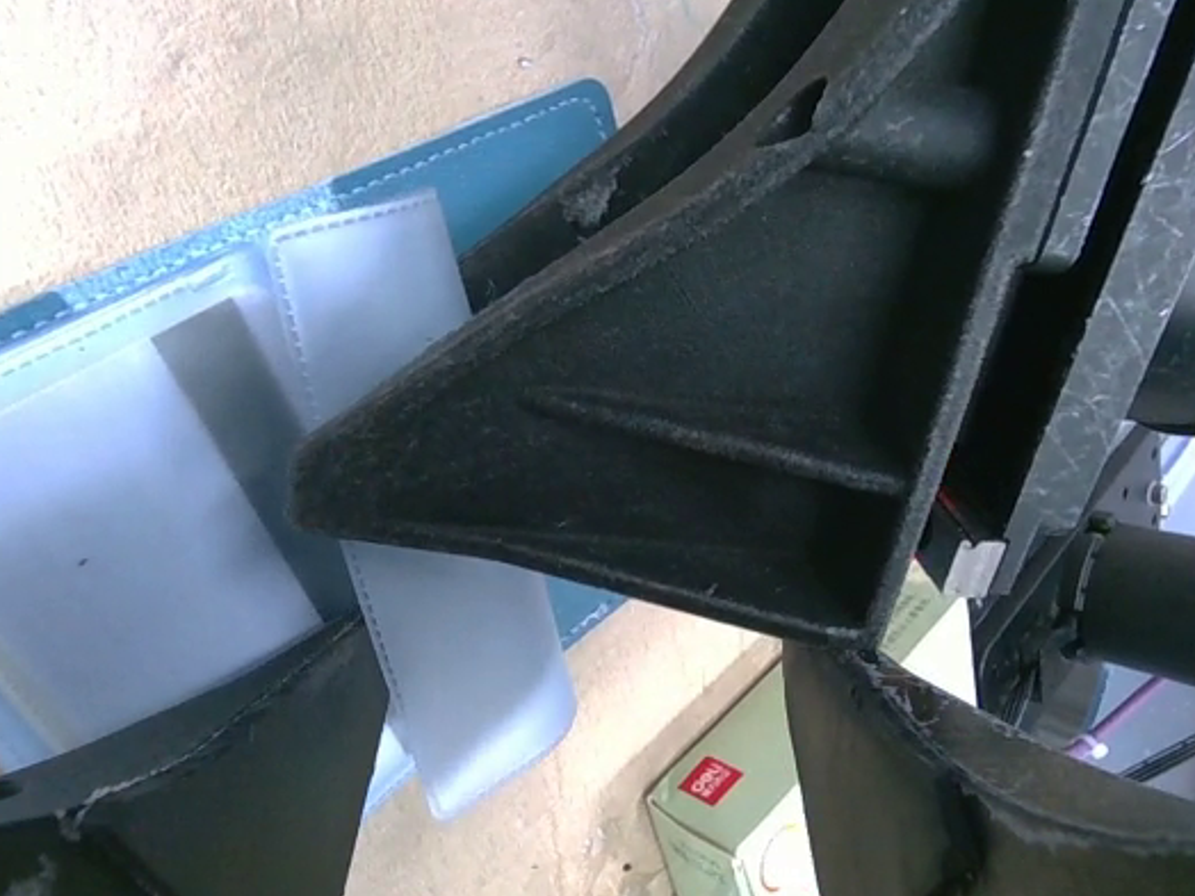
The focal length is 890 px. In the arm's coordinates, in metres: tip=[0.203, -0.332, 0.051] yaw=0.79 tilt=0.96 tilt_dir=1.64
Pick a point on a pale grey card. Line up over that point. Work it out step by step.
Pale grey card: pixel (226, 365)
Going straight down, the gripper lands at: (453, 575)
Gap right in the image ≈ -0.042 m
Gap up in the image ≈ 0.043 m
Image right, in the arm's axes = (cos(yaw), sin(yaw)) = (cos(0.79), sin(0.79)) = (0.704, 0.710)
Image up, in the arm's axes = (-sin(yaw), cos(yaw)) = (-0.710, 0.704)
Move = gap right * image right + gap up * image up = -0.042 * (0.704, 0.710) + 0.043 * (-0.710, 0.704) = (-0.060, 0.000) m
Goal = tip + move = (0.203, -0.332) + (-0.060, 0.000) = (0.143, -0.332) m
Distance to move = sqrt((-0.060)^2 + 0.000^2) = 0.060 m
Lined up before moving (within 0.02 m)? 0.060 >= 0.02, so no
